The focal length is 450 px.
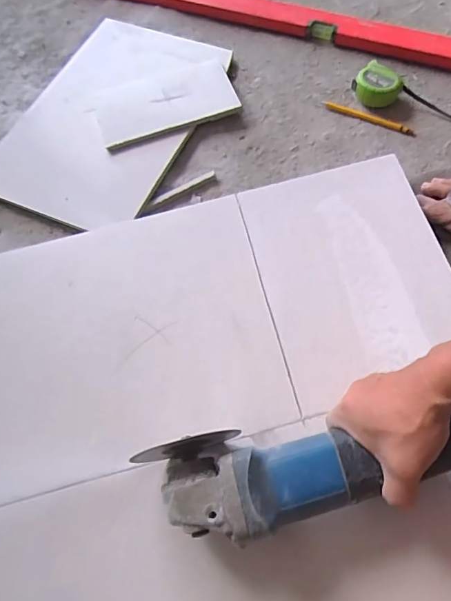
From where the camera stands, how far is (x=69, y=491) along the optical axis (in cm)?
47.5

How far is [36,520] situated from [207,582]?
173 millimetres

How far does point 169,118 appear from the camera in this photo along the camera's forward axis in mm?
648

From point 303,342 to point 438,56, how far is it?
0.51m

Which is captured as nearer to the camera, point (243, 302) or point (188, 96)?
point (243, 302)

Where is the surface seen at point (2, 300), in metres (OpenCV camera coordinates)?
(-0.256, -0.003, 0.557)

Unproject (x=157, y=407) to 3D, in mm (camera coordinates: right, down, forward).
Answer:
(-70, 112, 499)

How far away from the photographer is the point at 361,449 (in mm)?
386

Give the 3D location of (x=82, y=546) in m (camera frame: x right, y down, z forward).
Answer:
(-0.133, 0.232, 0.464)

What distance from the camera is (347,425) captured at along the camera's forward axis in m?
0.40

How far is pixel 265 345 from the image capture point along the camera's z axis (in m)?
0.50

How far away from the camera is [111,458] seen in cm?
48.3

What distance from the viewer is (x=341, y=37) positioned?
67.2 cm

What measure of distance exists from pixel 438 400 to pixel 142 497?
0.30 m

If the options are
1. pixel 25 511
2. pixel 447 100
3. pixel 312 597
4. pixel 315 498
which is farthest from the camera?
pixel 447 100

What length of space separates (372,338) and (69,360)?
1.096 feet

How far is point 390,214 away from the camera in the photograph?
530mm

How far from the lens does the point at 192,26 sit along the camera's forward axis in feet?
2.41

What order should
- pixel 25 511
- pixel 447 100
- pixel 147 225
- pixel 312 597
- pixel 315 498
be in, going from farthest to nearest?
pixel 447 100 → pixel 147 225 → pixel 25 511 → pixel 312 597 → pixel 315 498

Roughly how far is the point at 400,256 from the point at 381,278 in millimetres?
36

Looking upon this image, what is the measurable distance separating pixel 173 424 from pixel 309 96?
50.5cm

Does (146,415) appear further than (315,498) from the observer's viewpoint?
Yes

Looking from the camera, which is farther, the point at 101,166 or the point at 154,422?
the point at 101,166
